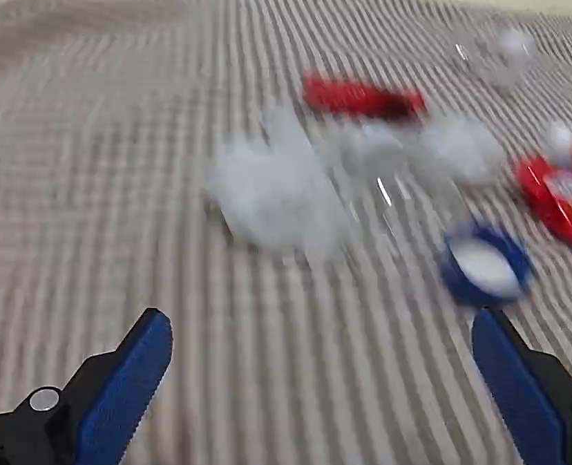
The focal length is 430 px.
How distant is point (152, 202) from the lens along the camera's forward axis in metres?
0.23

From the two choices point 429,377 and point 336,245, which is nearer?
point 429,377

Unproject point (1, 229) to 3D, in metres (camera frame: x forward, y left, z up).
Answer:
(0.214, 0.171, -0.002)

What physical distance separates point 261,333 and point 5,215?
17.3cm

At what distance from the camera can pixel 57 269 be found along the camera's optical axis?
20.3 cm

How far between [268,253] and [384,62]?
25.3 cm

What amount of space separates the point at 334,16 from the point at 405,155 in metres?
0.25

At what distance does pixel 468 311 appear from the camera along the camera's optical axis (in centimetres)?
20.2

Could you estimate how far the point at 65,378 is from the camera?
0.17 m

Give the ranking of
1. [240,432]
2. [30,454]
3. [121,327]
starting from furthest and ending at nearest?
[121,327] > [240,432] > [30,454]

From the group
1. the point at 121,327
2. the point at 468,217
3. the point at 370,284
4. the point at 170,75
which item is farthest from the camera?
the point at 170,75

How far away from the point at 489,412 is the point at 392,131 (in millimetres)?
201

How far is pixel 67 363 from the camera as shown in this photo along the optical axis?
0.563ft

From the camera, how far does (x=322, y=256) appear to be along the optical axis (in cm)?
21.9

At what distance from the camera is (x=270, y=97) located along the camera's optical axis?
1.016 ft

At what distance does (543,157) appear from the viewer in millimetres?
298

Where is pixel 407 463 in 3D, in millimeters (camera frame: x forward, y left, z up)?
(149, -47, -95)

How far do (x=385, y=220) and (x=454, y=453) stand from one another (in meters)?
0.13

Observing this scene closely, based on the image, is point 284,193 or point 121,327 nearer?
point 121,327

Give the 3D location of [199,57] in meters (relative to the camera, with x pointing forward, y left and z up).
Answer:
(0.345, 0.078, 0.151)

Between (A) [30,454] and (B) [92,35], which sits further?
(B) [92,35]

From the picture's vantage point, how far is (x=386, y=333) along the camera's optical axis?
19.2 cm

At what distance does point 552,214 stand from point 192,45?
33.4 centimetres
